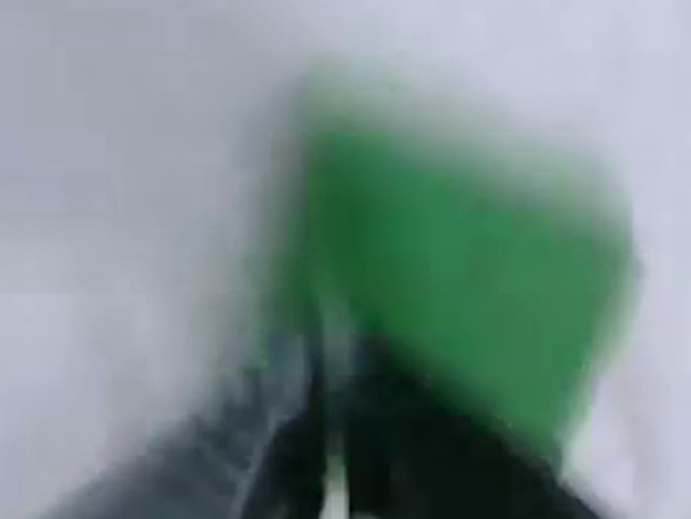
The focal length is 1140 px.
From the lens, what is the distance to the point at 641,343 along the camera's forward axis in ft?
0.424

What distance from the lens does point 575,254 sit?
123 mm

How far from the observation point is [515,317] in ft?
0.410

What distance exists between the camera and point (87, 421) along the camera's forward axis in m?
0.138

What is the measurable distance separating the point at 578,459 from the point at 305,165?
50 mm

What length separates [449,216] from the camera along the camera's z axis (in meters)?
0.121

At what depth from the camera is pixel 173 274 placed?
12.7cm

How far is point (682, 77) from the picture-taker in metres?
0.113

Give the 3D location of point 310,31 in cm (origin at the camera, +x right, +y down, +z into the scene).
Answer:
(-0.4, -2.3, 11.2)

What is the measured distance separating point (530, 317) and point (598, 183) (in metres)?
0.017

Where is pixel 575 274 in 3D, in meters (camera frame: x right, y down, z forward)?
(0.025, 0.002, 0.124)

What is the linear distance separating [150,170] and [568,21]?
46mm

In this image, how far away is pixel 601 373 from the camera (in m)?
0.131

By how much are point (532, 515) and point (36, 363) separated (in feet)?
0.203

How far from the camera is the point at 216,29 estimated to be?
0.370 feet

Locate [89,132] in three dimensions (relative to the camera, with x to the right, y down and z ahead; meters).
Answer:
(-0.027, -0.013, 0.119)
